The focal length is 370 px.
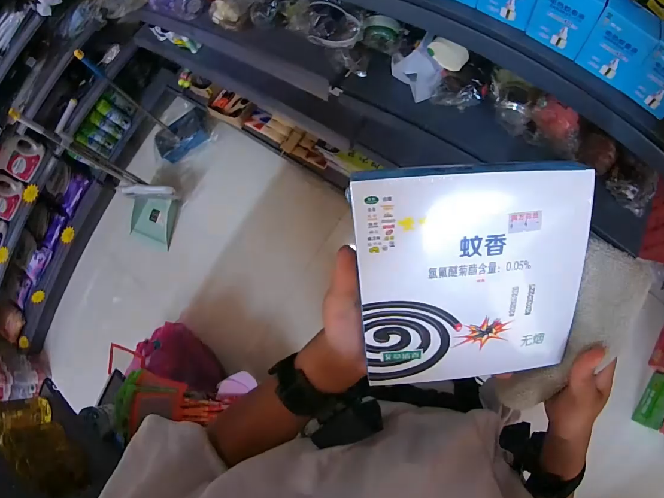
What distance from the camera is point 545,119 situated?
0.50 metres

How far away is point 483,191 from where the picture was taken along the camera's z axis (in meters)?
0.19

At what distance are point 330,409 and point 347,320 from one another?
0.365 feet

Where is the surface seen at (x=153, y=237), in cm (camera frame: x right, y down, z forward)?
(-89.6, -5.3, 169.8)

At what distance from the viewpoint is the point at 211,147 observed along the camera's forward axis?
1.58m

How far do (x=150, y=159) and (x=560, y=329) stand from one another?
1.95 m

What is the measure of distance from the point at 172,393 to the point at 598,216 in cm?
108.3

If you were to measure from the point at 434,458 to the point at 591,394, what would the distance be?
0.14 meters

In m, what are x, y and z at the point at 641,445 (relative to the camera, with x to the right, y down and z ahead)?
(1.373, 0.903, 1.030)

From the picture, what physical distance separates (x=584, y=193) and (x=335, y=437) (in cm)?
27.8

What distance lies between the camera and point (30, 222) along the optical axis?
1.48 metres

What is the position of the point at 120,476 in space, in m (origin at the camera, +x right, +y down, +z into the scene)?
(-0.165, 0.177, 0.211)

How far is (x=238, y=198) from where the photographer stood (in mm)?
1654

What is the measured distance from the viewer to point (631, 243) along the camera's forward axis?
0.57 m

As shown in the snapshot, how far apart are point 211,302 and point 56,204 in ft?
3.31

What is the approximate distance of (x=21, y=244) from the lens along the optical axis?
147.1 centimetres

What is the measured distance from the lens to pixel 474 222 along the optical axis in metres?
0.19

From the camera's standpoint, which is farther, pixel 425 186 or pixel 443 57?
pixel 443 57

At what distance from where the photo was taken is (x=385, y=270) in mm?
211
